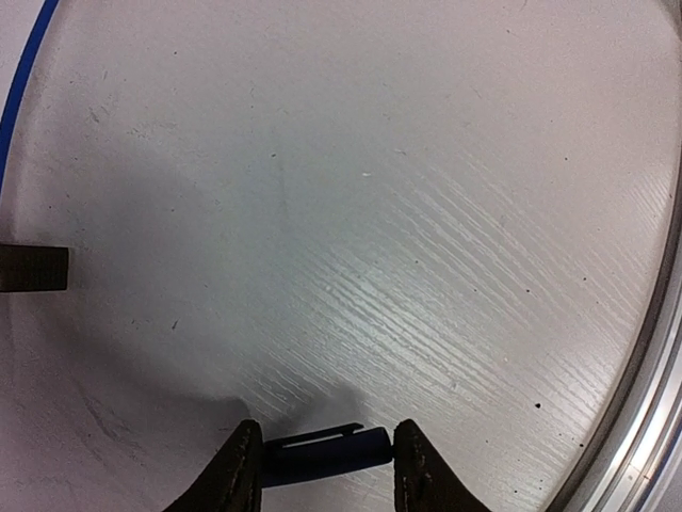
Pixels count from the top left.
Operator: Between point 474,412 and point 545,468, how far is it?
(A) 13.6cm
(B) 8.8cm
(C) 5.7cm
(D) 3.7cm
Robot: C
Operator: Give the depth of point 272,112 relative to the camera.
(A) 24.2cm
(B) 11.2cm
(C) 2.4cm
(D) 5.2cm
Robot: B
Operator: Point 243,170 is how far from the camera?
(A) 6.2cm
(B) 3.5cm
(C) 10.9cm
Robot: C
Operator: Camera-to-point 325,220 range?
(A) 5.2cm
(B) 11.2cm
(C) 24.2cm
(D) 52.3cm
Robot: B
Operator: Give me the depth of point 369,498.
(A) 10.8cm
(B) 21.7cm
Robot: A
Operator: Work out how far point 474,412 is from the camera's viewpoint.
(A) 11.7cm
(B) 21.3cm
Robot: A
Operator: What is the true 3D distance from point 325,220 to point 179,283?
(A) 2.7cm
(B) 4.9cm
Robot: B
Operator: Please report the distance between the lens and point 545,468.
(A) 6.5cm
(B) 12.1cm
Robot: B
